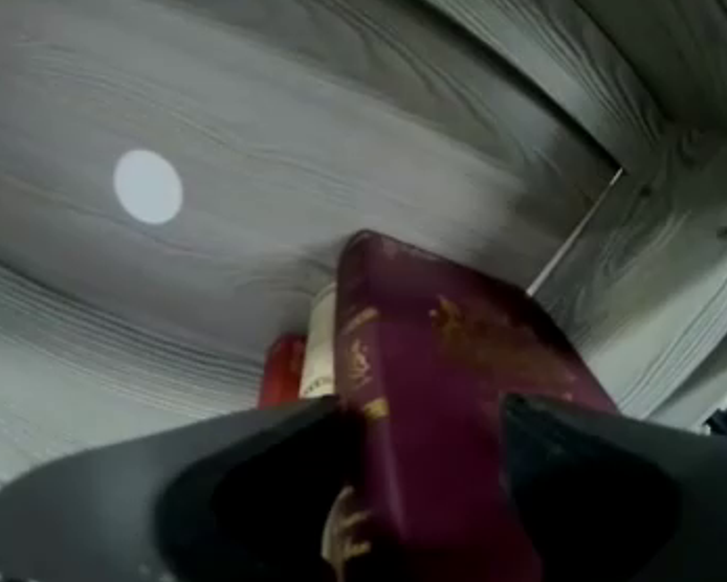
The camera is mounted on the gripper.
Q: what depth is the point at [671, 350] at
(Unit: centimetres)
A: Approximately 12.9 cm.
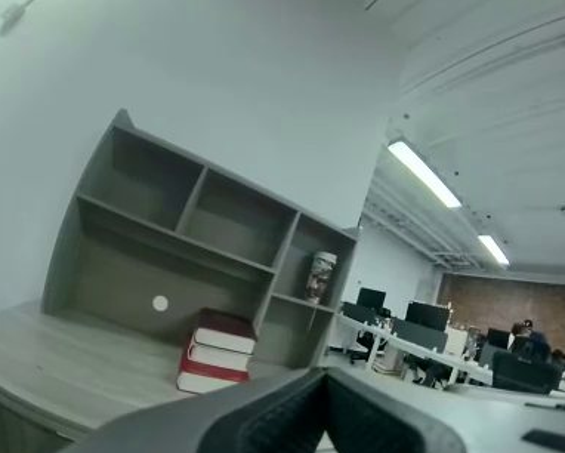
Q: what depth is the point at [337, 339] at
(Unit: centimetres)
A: Approximately 318.1 cm.
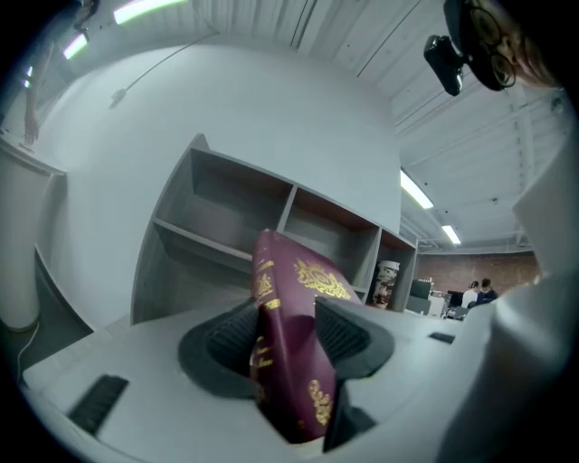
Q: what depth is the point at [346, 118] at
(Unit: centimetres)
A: Approximately 61.8 cm.
